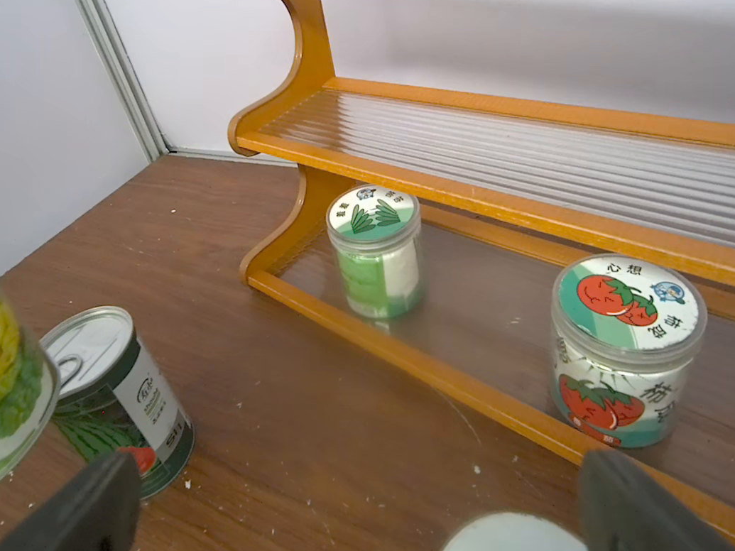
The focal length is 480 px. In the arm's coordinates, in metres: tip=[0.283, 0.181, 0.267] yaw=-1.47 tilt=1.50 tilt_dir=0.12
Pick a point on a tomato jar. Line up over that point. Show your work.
Tomato jar: at (626, 309)
Going straight down, the gripper lands: below the picture
Error right in the picture ~ 0.148 m
Error up in the picture ~ 0.167 m
Picture right, in the arm's axes = (cos(yaw), sin(yaw)) = (cos(-1.47), sin(-1.47)) = (0.101, -0.995)
Picture up, in the arm's axes = (-sin(yaw), cos(yaw)) = (0.995, 0.101)
Move = error right * picture right + error up * picture up = 0.148 * (0.101, -0.995) + 0.167 * (0.995, 0.101) = (0.181, -0.130) m
New position = tip + move = (0.283, 0.181) + (0.181, -0.130) = (0.464, 0.051) m
Length of the move = sqrt(0.181**2 + (-0.130)**2) = 0.223 m
Lined up already (within 0.02 m)? 0.223 >= 0.02, so no
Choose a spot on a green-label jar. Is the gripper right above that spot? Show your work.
Green-label jar: at (376, 215)
Going straight down, the gripper lands: below the picture
Error right in the picture ~ 0.004 m
Error up in the picture ~ 0.298 m
Picture right, in the arm's axes = (cos(yaw), sin(yaw)) = (cos(-1.47), sin(-1.47)) = (0.101, -0.995)
Picture up, in the arm's axes = (-sin(yaw), cos(yaw)) = (0.995, 0.101)
Move = error right * picture right + error up * picture up = 0.004 * (0.101, -0.995) + 0.298 * (0.995, 0.101) = (0.297, 0.026) m
New position = tip + move = (0.283, 0.181) + (0.297, 0.026) = (0.580, 0.207) m
Length of the move = sqrt(0.297**2 + 0.026**2) = 0.298 m
Lined up (within 0.02 m)? 0.298 >= 0.02, so no
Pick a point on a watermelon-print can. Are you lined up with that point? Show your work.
Watermelon-print can: at (120, 410)
Going straight down, the gripper lands: below the picture
Error right in the picture ~ -0.185 m
Error up in the picture ~ 0.156 m
Picture right, in the arm's axes = (cos(yaw), sin(yaw)) = (cos(-1.47), sin(-1.47)) = (0.101, -0.995)
Picture up, in the arm's axes = (-sin(yaw), cos(yaw)) = (0.995, 0.101)
Move = error right * picture right + error up * picture up = -0.185 * (0.101, -0.995) + 0.156 * (0.995, 0.101) = (0.137, 0.200) m
New position = tip + move = (0.283, 0.181) + (0.137, 0.200) = (0.420, 0.381) m
Length of the move = sqrt(0.137**2 + 0.200**2) = 0.242 m
Lined up (within 0.02 m)? 0.242 >= 0.02, so no
